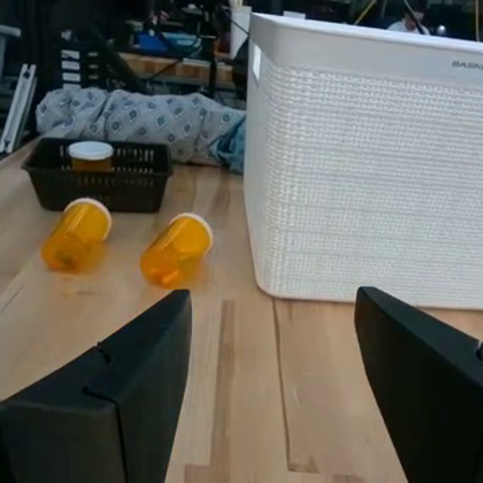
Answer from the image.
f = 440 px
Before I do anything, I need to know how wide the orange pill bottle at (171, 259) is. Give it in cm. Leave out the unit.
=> 4.6
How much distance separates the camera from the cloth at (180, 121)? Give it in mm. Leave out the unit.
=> 607
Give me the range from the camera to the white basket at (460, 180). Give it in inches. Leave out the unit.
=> 12.8
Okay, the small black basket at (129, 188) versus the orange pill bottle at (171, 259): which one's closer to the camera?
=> orange pill bottle
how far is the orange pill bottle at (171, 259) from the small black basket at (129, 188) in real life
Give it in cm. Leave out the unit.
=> 14.1
